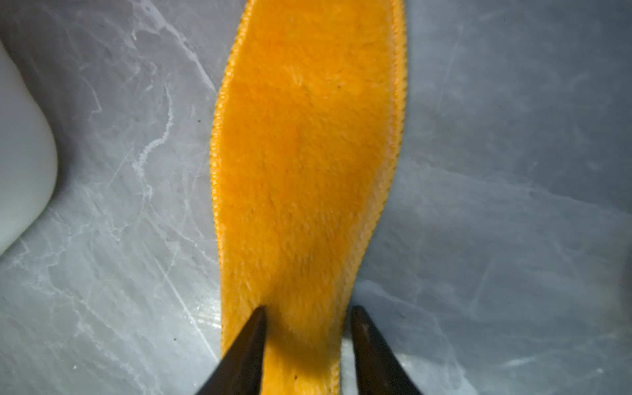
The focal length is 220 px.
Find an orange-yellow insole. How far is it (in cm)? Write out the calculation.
Pixel: (306, 139)
Edges: (212, 187), (385, 201)
Span in pixels = sqrt((385 - 212)^2 + (201 - 187)^2) = 174 px
Physical span ≈ 7.6 cm
Distance = focal length * physical span / span in pixels = 220 * 7.6 / 174 = 9.6 cm
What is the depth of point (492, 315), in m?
0.09
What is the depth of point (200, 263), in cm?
10.9
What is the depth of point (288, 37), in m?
0.09
